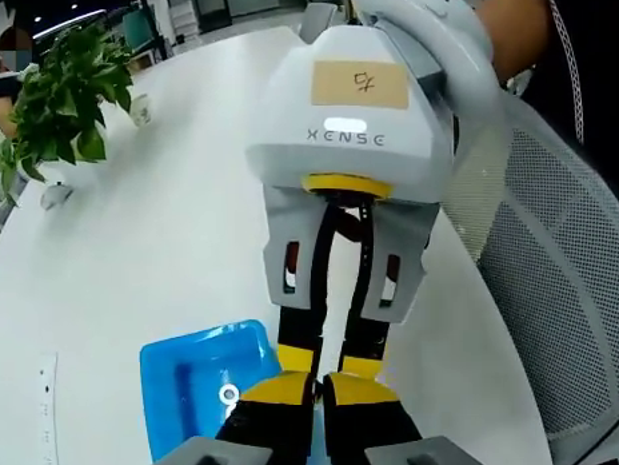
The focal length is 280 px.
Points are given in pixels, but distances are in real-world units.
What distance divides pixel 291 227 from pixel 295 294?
0.034 meters

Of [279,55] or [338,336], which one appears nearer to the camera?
[338,336]

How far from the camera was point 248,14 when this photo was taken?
15.220ft

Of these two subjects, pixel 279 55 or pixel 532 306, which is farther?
pixel 279 55

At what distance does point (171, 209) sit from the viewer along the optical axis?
15.48 inches

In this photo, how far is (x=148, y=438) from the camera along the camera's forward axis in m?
0.153

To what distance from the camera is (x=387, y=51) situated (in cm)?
6.7

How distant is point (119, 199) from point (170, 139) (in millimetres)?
180

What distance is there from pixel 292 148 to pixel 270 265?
3.32 inches

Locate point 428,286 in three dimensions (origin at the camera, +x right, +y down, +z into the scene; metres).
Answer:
(0.123, 0.055, 0.269)

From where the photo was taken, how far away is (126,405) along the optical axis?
21.5 centimetres

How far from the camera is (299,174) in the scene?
79mm

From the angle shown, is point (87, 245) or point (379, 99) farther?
point (87, 245)

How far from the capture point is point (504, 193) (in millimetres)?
280

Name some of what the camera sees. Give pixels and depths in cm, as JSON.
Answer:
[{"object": "container", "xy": [183, 373], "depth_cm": 23.6}]

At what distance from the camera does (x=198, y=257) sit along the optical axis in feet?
1.080

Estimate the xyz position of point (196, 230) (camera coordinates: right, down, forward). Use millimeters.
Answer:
(-151, -4, 357)

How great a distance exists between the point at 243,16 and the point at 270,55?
5.710 meters
